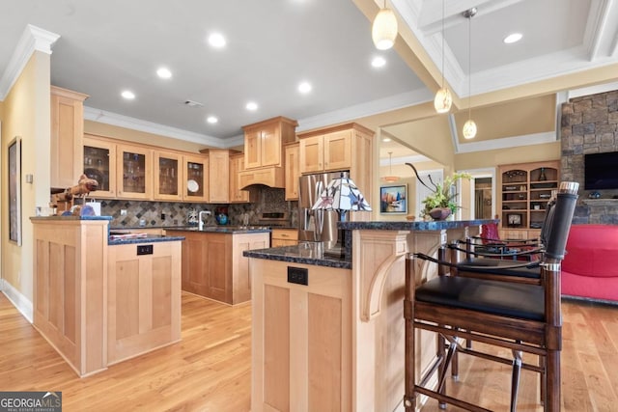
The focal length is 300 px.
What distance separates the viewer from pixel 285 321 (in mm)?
1458

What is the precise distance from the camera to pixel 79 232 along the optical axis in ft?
6.61

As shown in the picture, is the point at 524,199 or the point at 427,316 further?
the point at 524,199

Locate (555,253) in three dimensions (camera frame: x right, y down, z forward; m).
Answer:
(0.88, 0.17, 1.08)

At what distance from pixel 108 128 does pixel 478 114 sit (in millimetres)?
7449

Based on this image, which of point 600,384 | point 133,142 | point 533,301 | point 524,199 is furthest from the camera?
point 524,199

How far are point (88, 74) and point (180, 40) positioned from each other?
1.51m

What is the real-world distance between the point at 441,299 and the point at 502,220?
284 inches

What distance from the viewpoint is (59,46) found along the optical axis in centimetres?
290

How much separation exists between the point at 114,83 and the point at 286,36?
2.38 metres

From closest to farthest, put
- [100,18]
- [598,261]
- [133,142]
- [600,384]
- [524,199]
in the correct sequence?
[600,384], [100,18], [598,261], [133,142], [524,199]

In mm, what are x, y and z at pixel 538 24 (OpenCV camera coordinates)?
(2074, -1642, 2717)

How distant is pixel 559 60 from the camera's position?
3141 millimetres

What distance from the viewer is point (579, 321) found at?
300cm

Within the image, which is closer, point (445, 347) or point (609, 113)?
point (445, 347)

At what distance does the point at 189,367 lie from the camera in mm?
2129

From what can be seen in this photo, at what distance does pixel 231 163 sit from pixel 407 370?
17.2 ft

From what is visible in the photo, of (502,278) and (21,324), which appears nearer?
(502,278)

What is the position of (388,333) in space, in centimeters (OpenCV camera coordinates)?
(40, 63, 149)

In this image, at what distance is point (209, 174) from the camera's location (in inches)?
228

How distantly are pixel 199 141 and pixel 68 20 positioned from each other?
3.54 metres

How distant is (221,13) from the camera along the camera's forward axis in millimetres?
2406

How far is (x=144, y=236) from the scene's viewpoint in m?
2.46
